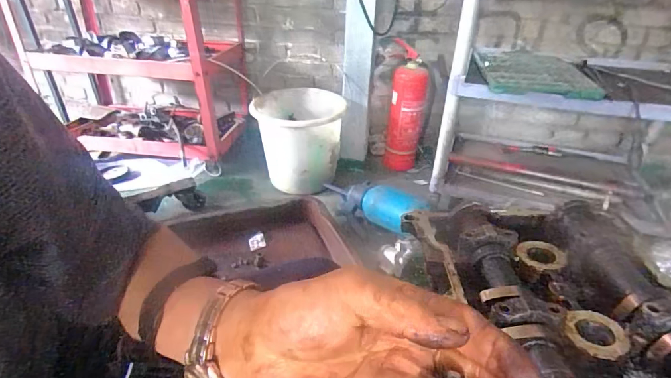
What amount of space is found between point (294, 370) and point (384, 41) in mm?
1382

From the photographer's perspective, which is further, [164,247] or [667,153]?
[667,153]

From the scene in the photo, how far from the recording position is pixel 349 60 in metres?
1.32

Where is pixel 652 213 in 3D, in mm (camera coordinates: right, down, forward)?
(884, 69, 1054)

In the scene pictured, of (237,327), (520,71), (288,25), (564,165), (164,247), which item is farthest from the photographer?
(288,25)

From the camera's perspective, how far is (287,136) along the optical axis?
1.21 metres

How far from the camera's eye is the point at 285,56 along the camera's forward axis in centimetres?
146.8

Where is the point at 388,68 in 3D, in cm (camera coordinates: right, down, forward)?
(20.4, -46.5, 145.8)

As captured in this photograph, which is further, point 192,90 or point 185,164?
point 192,90

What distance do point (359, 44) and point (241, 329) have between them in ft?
4.05

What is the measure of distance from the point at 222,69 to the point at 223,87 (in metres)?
0.08

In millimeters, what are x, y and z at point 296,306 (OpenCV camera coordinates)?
(-18, 55, 177)

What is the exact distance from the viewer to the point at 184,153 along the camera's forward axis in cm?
136.9

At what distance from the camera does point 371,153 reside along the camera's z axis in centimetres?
159.5

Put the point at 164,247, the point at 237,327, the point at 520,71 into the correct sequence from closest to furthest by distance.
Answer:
the point at 237,327 → the point at 164,247 → the point at 520,71

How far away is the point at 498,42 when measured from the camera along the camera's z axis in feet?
4.54

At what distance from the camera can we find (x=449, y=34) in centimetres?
140.0

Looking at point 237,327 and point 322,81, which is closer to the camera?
point 237,327

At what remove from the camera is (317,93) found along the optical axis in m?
1.40

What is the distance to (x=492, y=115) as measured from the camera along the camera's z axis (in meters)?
1.56

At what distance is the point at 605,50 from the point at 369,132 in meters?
0.89

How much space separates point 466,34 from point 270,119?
0.62 meters

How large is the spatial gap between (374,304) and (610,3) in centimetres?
154.2
